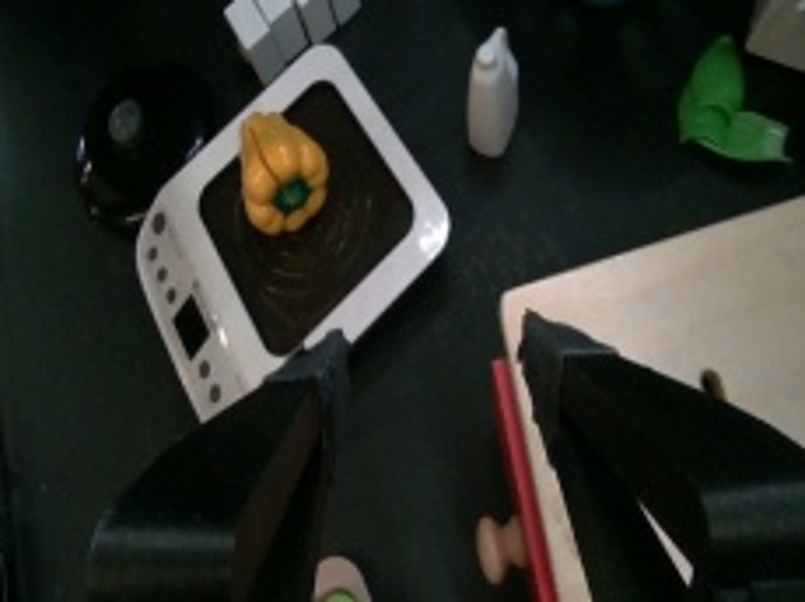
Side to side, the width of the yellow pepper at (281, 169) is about two inches.
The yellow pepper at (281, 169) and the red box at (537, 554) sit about eight inches from each other.
